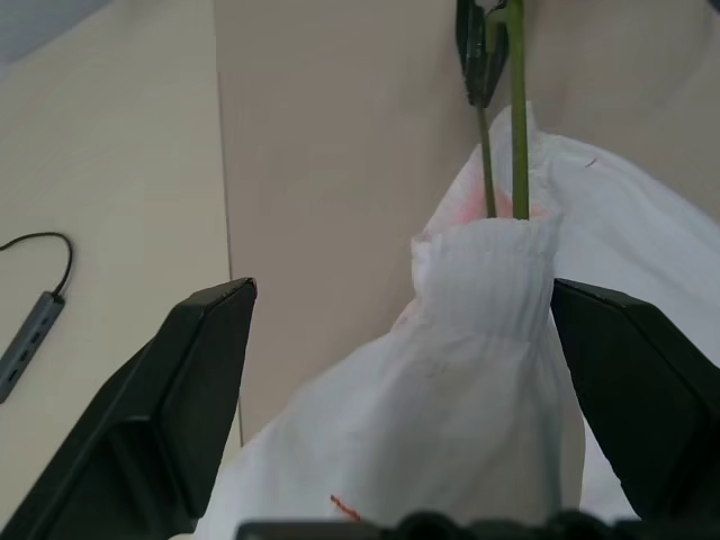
In this photo, of the spot at pixel column 124, row 383 and the spot at pixel column 9, row 353, the one closer to the camera is the spot at pixel column 124, row 383.
Checking the spot at pixel column 225, row 150 against the spot at pixel column 702, row 279, the one with less depth is the spot at pixel column 702, row 279.
Comparing the spot at pixel column 240, row 92 with the spot at pixel column 630, row 357, the object at greater depth is the spot at pixel column 240, row 92.
The distance between the lens and the spot at pixel column 608, row 360 is eight centimetres.
Taking depth into account, the spot at pixel column 225, row 150 and the spot at pixel column 630, row 357 are forty centimetres apart.
